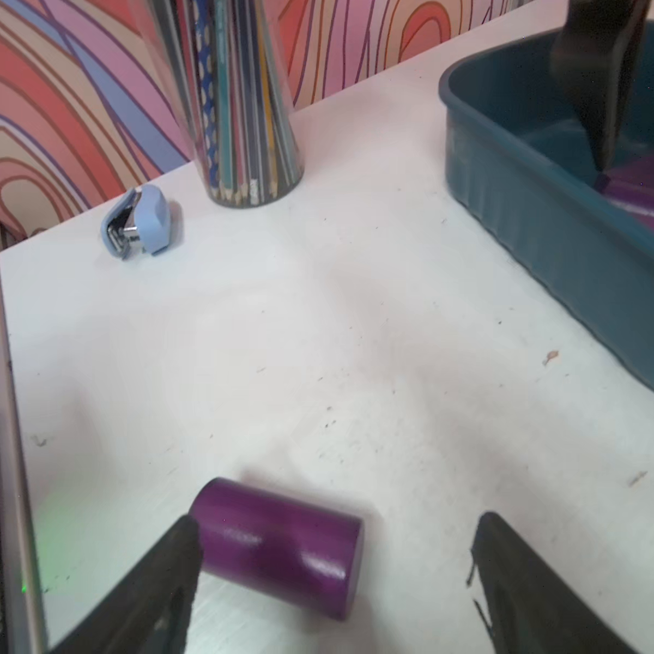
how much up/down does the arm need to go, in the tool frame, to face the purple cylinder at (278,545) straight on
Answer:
2.9 centimetres down.
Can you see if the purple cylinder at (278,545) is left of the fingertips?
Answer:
Yep.
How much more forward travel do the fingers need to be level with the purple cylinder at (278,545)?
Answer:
1.7 centimetres.
